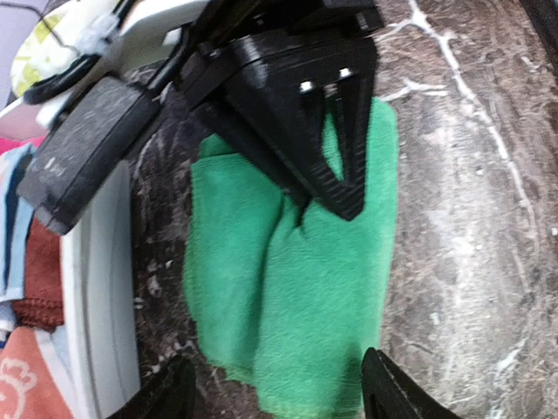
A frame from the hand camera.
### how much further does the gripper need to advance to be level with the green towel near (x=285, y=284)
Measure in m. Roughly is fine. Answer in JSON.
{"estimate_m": 0.04}

